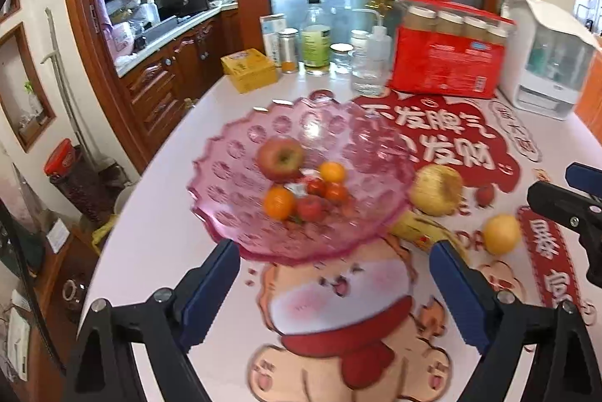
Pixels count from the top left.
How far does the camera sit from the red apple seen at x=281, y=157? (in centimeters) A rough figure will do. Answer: 33 cm.
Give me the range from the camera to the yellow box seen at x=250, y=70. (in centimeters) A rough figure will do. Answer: 54 cm.
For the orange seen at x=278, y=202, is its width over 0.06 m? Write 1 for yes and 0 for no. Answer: 0
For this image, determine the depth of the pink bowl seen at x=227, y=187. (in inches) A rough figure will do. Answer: 12 in.
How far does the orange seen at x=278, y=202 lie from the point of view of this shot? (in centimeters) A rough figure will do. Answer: 30 cm.
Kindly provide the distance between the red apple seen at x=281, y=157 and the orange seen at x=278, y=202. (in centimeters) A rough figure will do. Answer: 6 cm.
